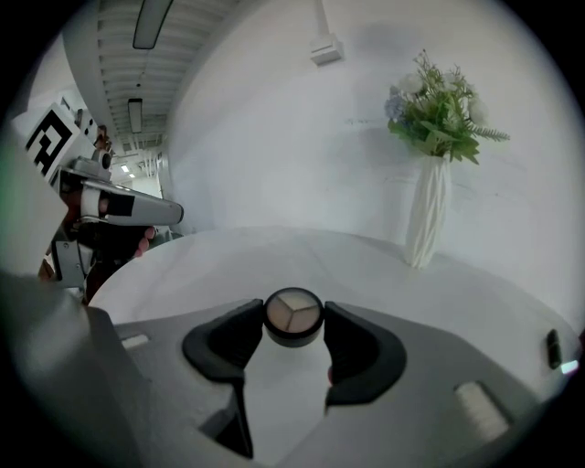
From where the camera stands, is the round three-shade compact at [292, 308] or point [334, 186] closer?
That's the round three-shade compact at [292, 308].
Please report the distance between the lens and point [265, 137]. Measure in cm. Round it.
About 46cm from the camera.
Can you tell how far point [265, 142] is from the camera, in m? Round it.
I'd say 0.47m.
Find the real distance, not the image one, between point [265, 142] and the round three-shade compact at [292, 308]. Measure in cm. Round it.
It comes to 57cm.
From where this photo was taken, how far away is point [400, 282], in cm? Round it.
19cm or so.
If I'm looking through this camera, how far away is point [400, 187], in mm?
The depth is 275mm.
